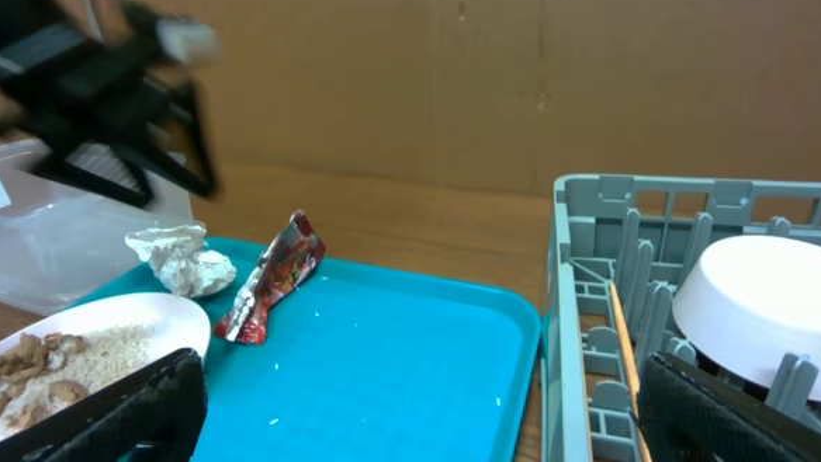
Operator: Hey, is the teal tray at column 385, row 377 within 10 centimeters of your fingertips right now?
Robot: No.
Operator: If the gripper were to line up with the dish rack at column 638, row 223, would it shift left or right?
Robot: Right.
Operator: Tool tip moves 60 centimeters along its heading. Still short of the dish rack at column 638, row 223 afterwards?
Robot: No.
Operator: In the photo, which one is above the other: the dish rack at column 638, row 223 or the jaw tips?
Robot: The dish rack at column 638, row 223.
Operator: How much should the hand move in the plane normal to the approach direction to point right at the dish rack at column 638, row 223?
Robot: Right by 19.5 centimeters and down by 11.3 centimeters.
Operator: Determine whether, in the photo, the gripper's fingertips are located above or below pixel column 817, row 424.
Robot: Above.
